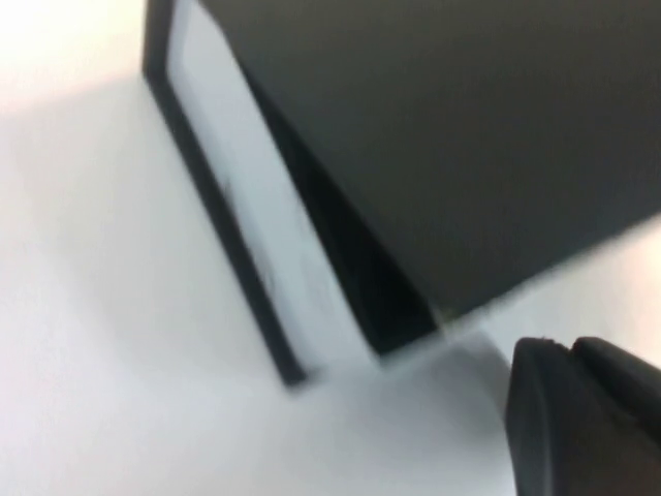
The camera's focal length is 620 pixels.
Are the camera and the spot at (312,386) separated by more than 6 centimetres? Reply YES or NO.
YES.
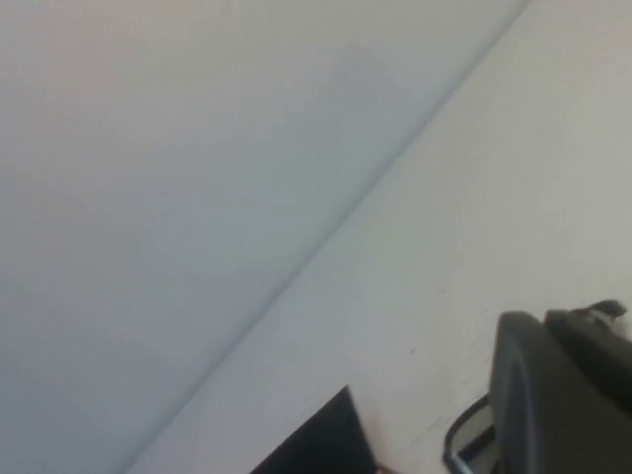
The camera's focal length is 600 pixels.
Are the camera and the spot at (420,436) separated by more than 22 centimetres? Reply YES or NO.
YES.
